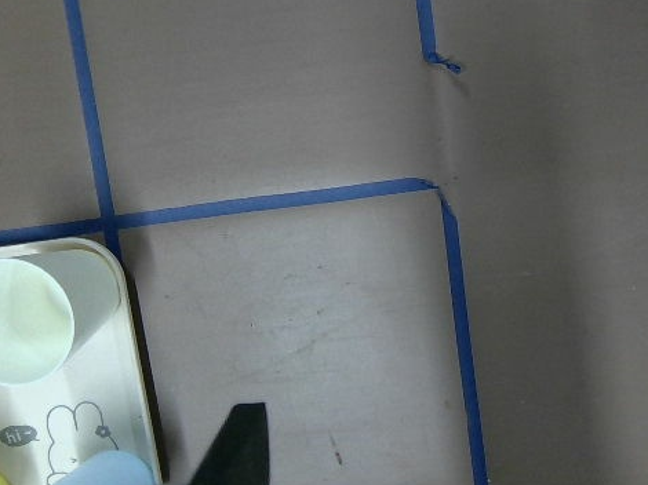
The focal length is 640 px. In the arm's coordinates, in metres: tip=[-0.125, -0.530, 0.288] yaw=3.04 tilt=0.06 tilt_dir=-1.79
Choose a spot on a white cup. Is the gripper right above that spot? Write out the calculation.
White cup: at (40, 303)
Where the gripper would land: (438, 245)
Error right in the image ≈ -0.286 m
Error up in the image ≈ -0.036 m
Image right, in the arm's axes = (cos(yaw), sin(yaw)) = (cos(3.04), sin(3.04)) = (-0.995, 0.101)
Image up, in the arm's axes = (-sin(yaw), cos(yaw)) = (-0.101, -0.995)
Move = error right * image right + error up * image up = -0.286 * (-0.995, 0.101) + (-0.036) * (-0.101, -0.995) = (0.288, 0.007) m
Goal = tip + move = (-0.125, -0.530) + (0.288, 0.007) = (0.163, -0.523) m
Length of the move = sqrt(0.288^2 + 0.007^2) = 0.288 m
Lined up (within 0.02 m)? 0.288 >= 0.02, so no
